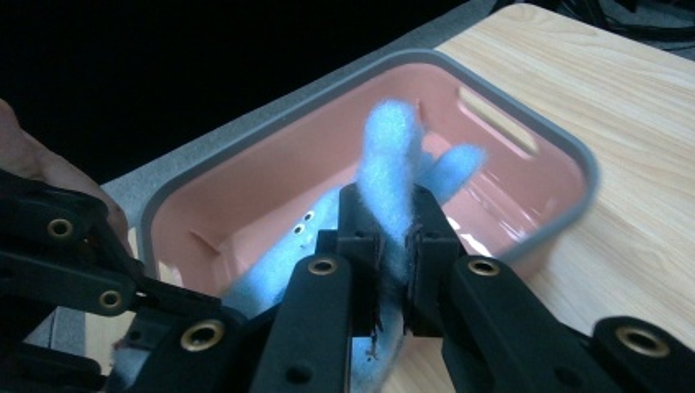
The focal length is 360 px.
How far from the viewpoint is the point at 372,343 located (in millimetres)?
85

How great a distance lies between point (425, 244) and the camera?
0.075 metres

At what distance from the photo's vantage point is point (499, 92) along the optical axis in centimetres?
23.8

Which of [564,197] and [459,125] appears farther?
[459,125]

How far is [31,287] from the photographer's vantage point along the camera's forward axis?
9.4 cm

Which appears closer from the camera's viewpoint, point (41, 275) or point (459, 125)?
point (41, 275)

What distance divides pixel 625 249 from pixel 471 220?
103mm

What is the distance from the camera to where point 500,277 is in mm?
69

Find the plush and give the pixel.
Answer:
(390, 140)

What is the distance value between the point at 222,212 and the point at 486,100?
0.768 feet

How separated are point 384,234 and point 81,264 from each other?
8.3 centimetres

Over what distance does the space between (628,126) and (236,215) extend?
1.145 ft

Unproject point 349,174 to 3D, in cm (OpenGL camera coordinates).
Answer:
(0.4, 2.2, -34.6)

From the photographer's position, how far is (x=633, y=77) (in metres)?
0.327

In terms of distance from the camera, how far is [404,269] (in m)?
0.083

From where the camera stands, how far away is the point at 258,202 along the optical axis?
327 millimetres

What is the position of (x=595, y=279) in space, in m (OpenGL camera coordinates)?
(0.168, -0.055, -0.238)

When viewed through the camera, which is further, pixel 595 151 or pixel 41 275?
pixel 595 151
